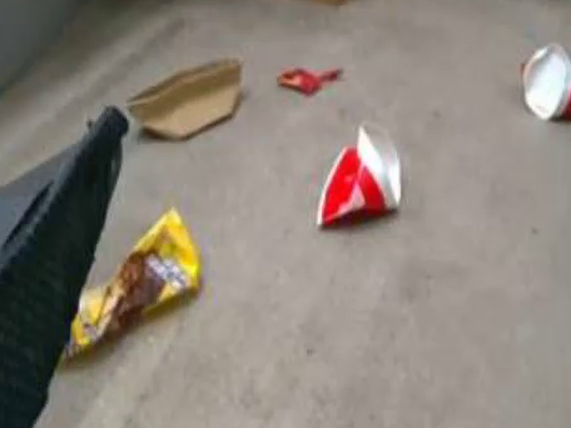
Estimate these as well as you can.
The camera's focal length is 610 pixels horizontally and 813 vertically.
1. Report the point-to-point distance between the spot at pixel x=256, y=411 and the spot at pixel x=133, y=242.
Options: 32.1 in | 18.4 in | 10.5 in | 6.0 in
10.5 in
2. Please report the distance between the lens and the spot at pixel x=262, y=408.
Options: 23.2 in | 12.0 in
23.2 in
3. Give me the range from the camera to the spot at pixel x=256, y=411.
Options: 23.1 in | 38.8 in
23.1 in
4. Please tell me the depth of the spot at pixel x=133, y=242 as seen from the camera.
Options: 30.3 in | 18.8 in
30.3 in
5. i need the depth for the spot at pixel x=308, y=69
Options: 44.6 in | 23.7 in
44.6 in
